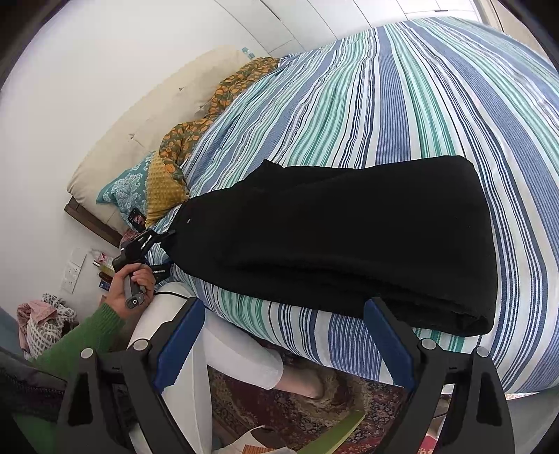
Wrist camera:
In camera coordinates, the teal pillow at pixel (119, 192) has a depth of 71.5 centimetres.
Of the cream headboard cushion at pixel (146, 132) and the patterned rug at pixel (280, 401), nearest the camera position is the patterned rug.
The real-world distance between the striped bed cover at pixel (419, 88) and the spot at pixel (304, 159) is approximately 27.6 centimetres.
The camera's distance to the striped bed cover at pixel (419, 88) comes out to 26.0 centimetres.
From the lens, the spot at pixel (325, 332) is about 16.7 centimetres away.
